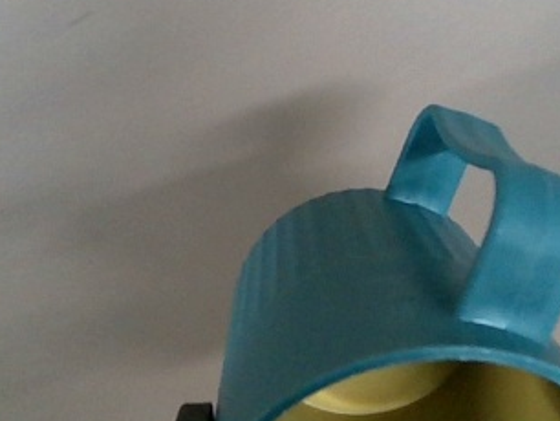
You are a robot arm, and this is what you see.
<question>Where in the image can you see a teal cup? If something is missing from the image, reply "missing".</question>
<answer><381, 315></answer>
